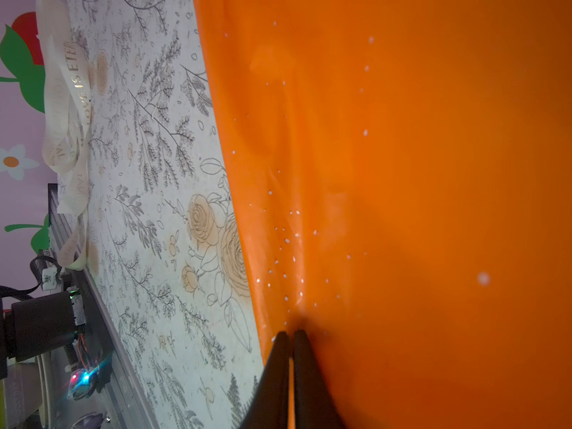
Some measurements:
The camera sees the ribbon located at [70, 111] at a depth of 316 millimeters.
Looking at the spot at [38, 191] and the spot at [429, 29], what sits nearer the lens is the spot at [429, 29].
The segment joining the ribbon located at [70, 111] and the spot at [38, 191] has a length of 296 millimeters.
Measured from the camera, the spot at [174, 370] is 179 millimeters away.
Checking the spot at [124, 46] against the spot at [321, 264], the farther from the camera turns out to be the spot at [124, 46].
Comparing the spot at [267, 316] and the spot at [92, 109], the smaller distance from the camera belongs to the spot at [267, 316].
